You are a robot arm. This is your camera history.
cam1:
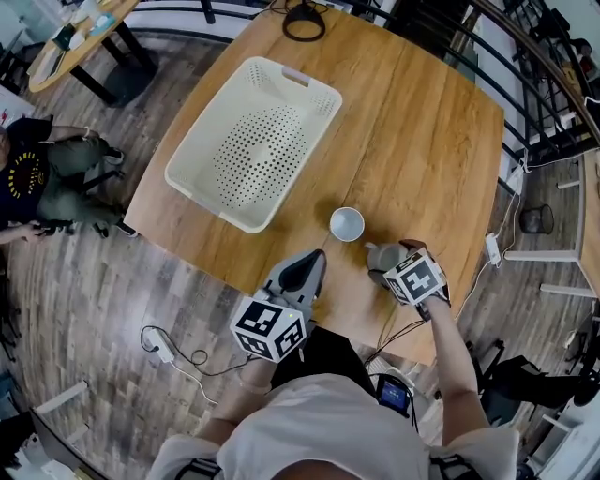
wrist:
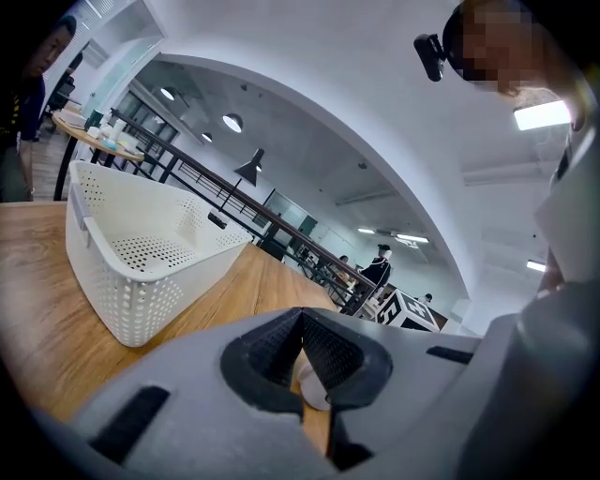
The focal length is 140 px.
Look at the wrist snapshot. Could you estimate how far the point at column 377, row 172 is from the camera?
Around 297 cm.
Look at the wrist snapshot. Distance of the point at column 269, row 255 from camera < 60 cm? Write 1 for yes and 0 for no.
0
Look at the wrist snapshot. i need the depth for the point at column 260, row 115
Around 310 cm.
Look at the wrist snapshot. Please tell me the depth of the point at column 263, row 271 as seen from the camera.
Around 60 cm.
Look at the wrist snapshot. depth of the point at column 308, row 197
Around 585 cm.
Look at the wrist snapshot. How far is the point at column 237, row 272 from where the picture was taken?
Around 46 cm.
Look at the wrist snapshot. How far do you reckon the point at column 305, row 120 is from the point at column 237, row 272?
Around 361 cm.
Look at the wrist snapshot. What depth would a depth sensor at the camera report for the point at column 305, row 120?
Around 267 cm.
